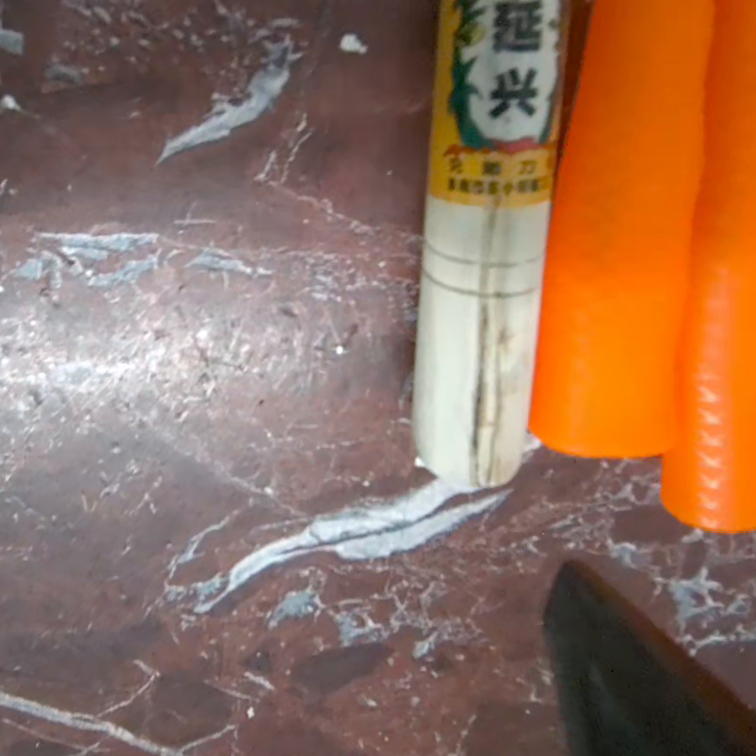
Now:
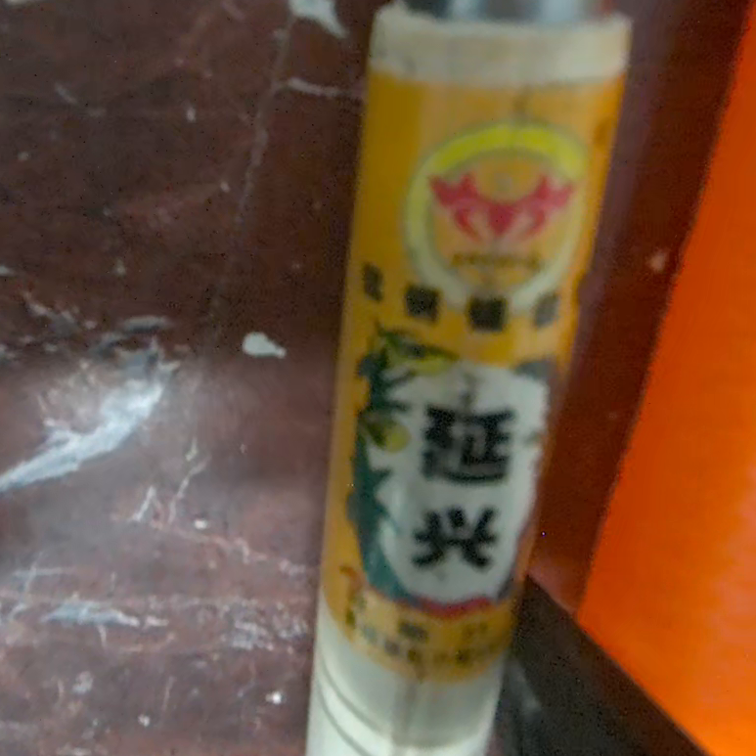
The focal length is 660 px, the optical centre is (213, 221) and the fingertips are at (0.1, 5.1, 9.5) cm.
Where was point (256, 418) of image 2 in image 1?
[344, 99]
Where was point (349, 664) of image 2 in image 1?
[449, 222]
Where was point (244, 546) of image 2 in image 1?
[328, 205]
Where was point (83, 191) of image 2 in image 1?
out of view
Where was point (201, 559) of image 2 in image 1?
[299, 216]
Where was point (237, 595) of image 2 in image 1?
[320, 249]
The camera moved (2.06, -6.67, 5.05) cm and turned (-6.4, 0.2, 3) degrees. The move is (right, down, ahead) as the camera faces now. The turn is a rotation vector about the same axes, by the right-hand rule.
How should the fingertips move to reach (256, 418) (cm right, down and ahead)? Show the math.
In image 1: (344, 99)
Lens distortion: small
Corrected for the turn = (344, 99) rotated by (6.4, -0.2, -3) degrees = (337, 14)
Disparity in y = 14 − 418 = -404 px
Pixels from centre = 14 − 221 = -207 px
Depth = (focal length × move down − pixels from centre × move ahead) / disparity = (660 × (-6.67) − (-207) × 5.05) / (-404) = (-4402.2 − (-1045.35)) / (-404) = -3356.85 / (-404) = 8.3 cm
Right of the camera ≈ 0.5 cm
Down from the camera ≈ 2.3 cm
Offset = (right, down, depth) − fingertips = (0.5, 2.3, 8.3) − (0.1, 5.1, 9.5) = (0.4, -2.8, -1.2) cm
Between the fingers? no
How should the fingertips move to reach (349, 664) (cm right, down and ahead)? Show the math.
In image 1: (449, 222)
Lens distortion: small
Corrected for the turn = (449, 222) rotated by (6.4, -0.2, -3) degrees = (446, 136)
Disparity in y = 136 − 664 = -528 px
Pixels from centre = 136 − 221 = -85 px
Depth = (focal length × move down − pixels from centre × move ahead) / disparity = (660 × (-6.67) − (-85) × 5.05) / (-528) = (-4402.2 − (-429.25)) / (-528) = -3972.95 / (-528) = 7.5 cm
Right of the camera ≈ 1.6 cm
Down from the camera ≈ 4.7 cm
Offset = (right, down, depth) − fingertips = (1.6, 4.7, 7.5) − (0.1, 5.1, 9.5) = (1.5, -0.4, -2.0) cm
Between the fingers? maybe
